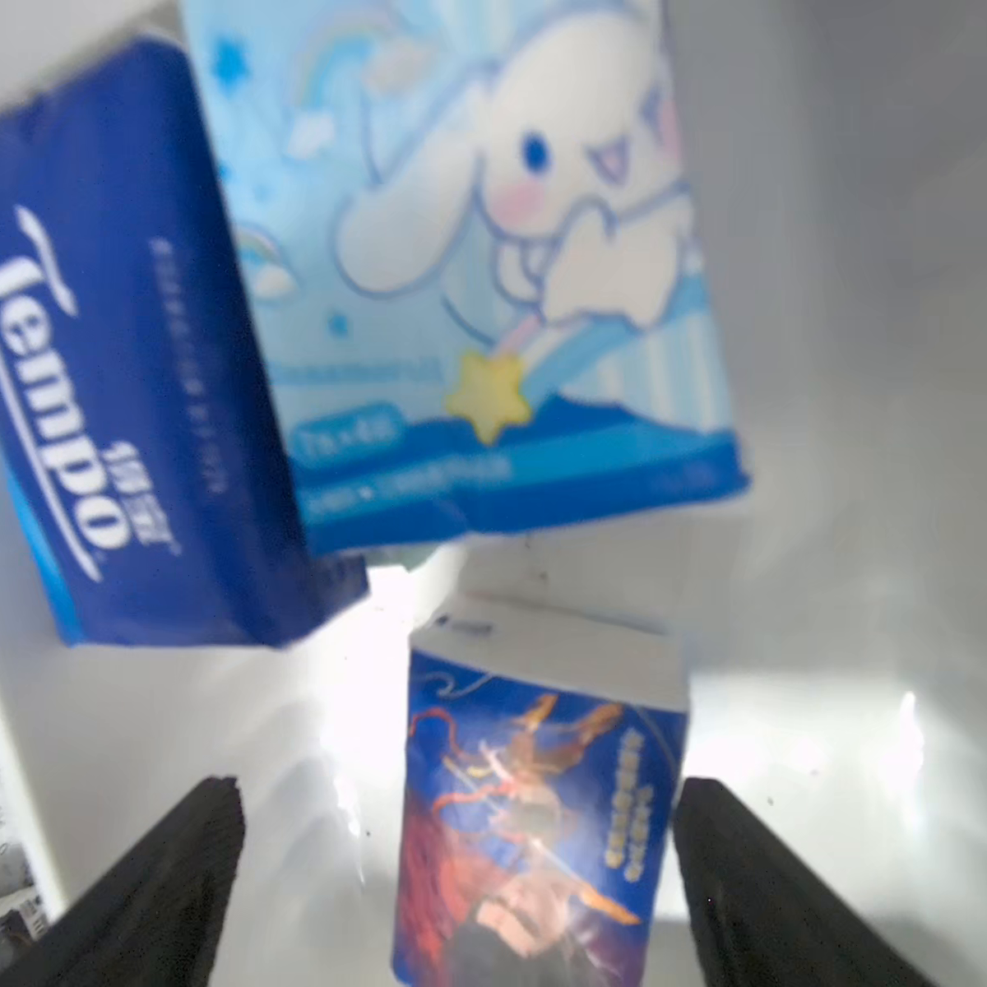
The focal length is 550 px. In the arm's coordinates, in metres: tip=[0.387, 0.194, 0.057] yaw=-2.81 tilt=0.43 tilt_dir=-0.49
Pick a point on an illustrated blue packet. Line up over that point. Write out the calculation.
Illustrated blue packet: pixel (530, 813)
Spot straight below the gripper: (469, 789)
Gap right in the image ≈ 0.011 m
Gap up in the image ≈ -0.002 m
Image right, in the arm's axes = (cos(yaw), sin(yaw)) = (cos(-2.81), sin(-2.81)) = (-0.946, -0.326)
Image up, in the arm's axes = (-sin(yaw), cos(yaw)) = (0.326, -0.946)
Move = gap right × image right + gap up × image up = 0.011 × (-0.946, -0.326) + (-0.002) × (0.326, -0.946) = (-0.011, -0.002) m
New position = tip + move = (0.387, 0.194) + (-0.011, -0.002) = (0.376, 0.192) m
Length of the move = √((-0.011)² + (-0.002)²) = 0.011 m
Already lined up (within 0.02 m)? 0.011 < 0.02, so yes
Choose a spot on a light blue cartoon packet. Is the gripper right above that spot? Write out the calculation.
Light blue cartoon packet: pixel (489, 280)
Spot straight below the gripper: (469, 789)
Gap right in the image ≈ 0.011 m
Gap up in the image ≈ 0.075 m
Image right, in the arm's axes = (cos(yaw), sin(yaw)) = (cos(-2.81), sin(-2.81)) = (-0.946, -0.326)
Image up, in the arm's axes = (-sin(yaw), cos(yaw)) = (0.326, -0.946)
Move = gap right × image right + gap up × image up = 0.011 × (-0.946, -0.326) + 0.075 × (0.326, -0.946) = (0.014, -0.075) m
New position = tip + move = (0.387, 0.194) + (0.014, -0.075) = (0.401, 0.119) m
Length of the move = √(0.014² + (-0.075)²) = 0.076 m
Lined up (within 0.02 m)? 0.076 ≥ 0.02, so no
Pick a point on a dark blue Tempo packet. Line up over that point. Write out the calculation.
Dark blue Tempo packet: pixel (128, 359)
Spot straight below the gripper: (469, 789)
Gap right in the image ≈ -0.035 m
Gap up in the image ≈ 0.069 m
Image right, in the arm's axes = (cos(yaw), sin(yaw)) = (cos(-2.81), sin(-2.81)) = (-0.946, -0.326)
Image up, in the arm's axes = (-sin(yaw), cos(yaw)) = (0.326, -0.946)
Move = gap right × image right + gap up × image up = -0.035 × (-0.946, -0.326) + 0.069 × (0.326, -0.946) = (0.056, -0.054) m
New position = tip + move = (0.387, 0.194) + (0.056, -0.054) = (0.443, 0.140) m
Length of the move = √(0.056² + (-0.054)²) = 0.078 m
Already lined up (within 0.02 m)? 0.078 ≥ 0.02, so no
